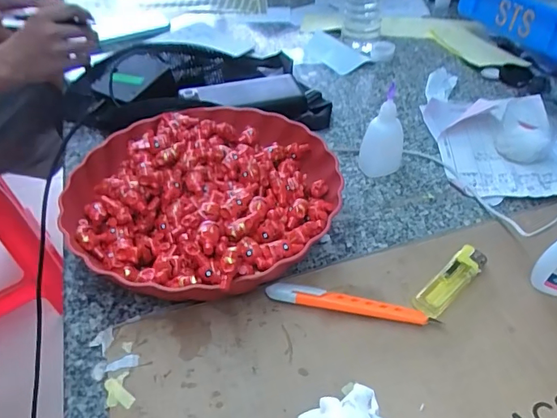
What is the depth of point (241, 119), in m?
0.389
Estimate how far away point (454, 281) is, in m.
0.361
